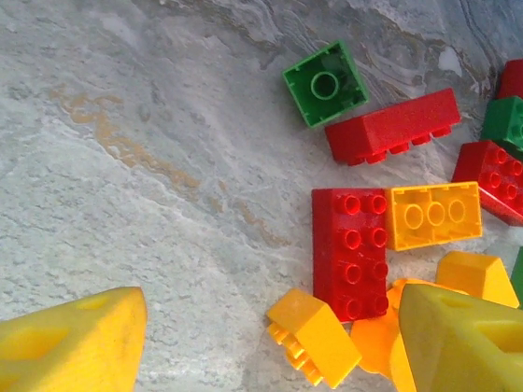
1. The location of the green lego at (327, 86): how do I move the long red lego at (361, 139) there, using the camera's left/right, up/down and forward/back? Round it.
1 cm to the left; 3 cm up; 1 cm forward
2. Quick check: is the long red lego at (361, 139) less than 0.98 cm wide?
No
